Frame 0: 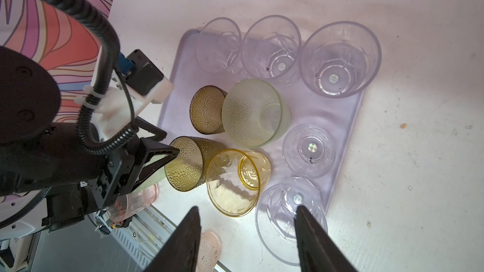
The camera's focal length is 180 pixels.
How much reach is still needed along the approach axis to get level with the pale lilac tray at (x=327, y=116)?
18.8cm.

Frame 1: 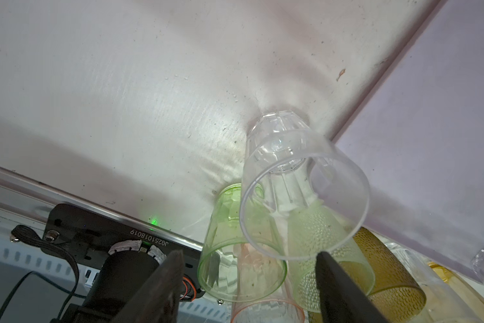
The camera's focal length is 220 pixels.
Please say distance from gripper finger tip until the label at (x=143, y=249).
20.5cm.

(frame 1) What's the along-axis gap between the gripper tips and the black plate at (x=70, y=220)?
10.9cm.

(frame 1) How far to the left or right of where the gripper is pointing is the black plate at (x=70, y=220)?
18.3cm to the left.

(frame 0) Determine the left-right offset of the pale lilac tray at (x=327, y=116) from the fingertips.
13.2cm to the right.

